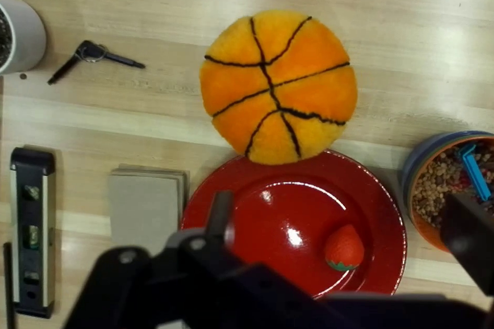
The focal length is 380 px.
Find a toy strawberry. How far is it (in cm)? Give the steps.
Pixel: (344, 248)
Opposite edges: (325, 262), (361, 239)
Size in pixels = sqrt((361 - 325)^2 + (262 - 239)^2) = 43 px
Real size ≈ 4.6 cm
Depth = focal length * real size / size in pixels = 380 * 4.6 / 43 = 40.7 cm
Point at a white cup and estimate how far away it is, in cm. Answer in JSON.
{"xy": [29, 33], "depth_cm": 36.4}
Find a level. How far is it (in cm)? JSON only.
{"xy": [32, 232], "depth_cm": 44.6}
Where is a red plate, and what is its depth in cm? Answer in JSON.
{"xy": [269, 211], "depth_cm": 43.5}
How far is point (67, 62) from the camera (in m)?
0.396
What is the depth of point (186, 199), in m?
0.439
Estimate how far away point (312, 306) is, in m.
0.083
